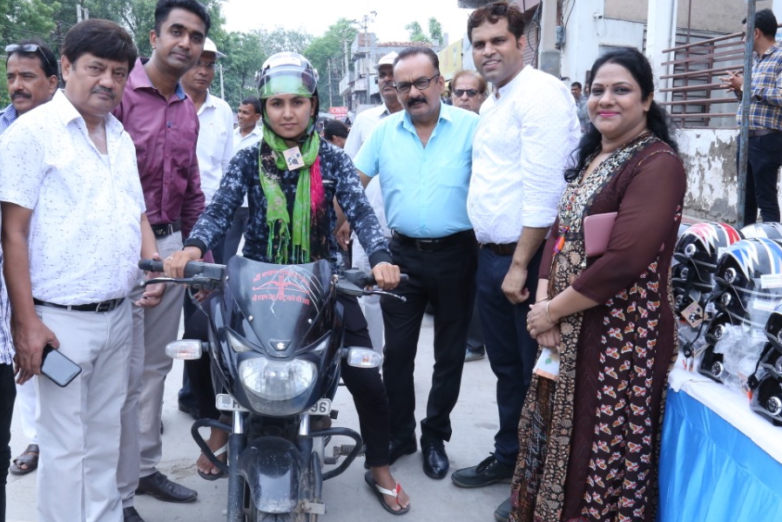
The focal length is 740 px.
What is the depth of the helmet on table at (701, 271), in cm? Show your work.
Edge pixels: (726, 223), (675, 312)
Actual span ≈ 38.9 cm
Apparent span = sqrt((726 - 675)^2 + (312 - 223)^2) = 103 px
Distance = focal length * actual span / apparent span = 740 * 38.9 / 103 = 279.5 cm
